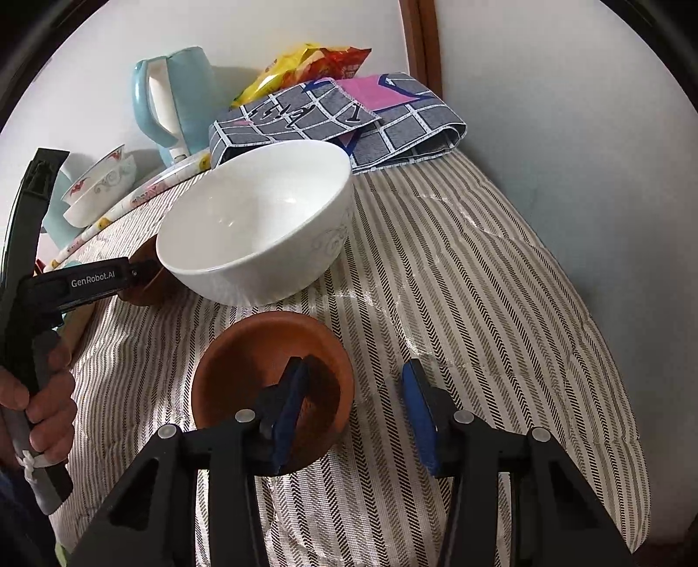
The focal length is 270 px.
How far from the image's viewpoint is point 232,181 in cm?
17.0

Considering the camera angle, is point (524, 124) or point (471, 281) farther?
point (524, 124)

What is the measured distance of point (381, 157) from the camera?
0.23m

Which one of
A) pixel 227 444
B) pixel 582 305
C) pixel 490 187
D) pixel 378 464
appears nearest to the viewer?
pixel 227 444

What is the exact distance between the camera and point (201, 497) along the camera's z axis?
3.74 inches

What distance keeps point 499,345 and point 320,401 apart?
9.2 centimetres

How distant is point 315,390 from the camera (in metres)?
0.10

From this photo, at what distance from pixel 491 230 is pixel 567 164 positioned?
17.7cm

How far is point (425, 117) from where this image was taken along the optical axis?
0.21 m

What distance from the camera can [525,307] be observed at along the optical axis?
132 millimetres

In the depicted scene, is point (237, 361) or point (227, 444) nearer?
point (227, 444)

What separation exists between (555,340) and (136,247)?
39.8cm

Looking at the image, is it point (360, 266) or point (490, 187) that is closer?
point (360, 266)

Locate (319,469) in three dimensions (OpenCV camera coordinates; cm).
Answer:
(-1.6, 7.7, 10.2)

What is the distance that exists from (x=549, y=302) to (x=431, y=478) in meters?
0.12

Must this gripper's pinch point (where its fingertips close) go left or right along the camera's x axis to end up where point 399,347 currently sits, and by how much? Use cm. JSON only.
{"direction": "right", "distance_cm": 2.2}

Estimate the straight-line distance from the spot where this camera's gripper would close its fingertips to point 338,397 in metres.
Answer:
0.04

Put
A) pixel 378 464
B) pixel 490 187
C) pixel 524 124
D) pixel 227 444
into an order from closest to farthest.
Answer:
pixel 227 444
pixel 378 464
pixel 490 187
pixel 524 124

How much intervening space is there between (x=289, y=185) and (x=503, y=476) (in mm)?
213

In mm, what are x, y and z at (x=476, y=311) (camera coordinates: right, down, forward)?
(67, 8, 136)

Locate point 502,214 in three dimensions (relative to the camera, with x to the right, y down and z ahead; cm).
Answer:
(11.4, -6.3, 17.8)

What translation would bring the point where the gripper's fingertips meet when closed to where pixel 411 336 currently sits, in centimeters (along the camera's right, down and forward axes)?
(2.8, -1.7, 0.5)

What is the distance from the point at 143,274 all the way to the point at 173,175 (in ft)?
0.74

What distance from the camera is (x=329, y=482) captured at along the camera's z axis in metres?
0.10

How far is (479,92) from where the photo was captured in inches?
11.80

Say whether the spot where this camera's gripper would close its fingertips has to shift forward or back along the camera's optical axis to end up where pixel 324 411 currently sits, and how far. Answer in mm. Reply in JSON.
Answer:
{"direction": "back", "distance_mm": 34}

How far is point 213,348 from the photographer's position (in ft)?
0.36
